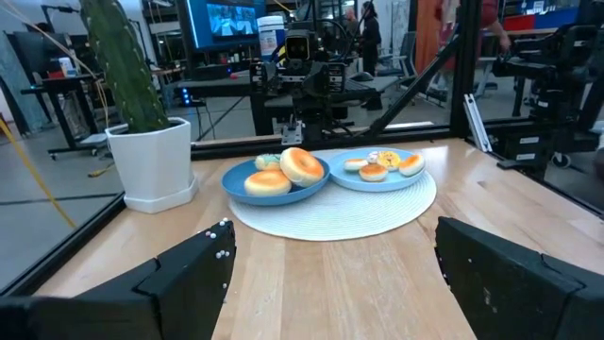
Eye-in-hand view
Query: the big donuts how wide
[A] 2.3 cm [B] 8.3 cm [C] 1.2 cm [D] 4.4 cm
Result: B
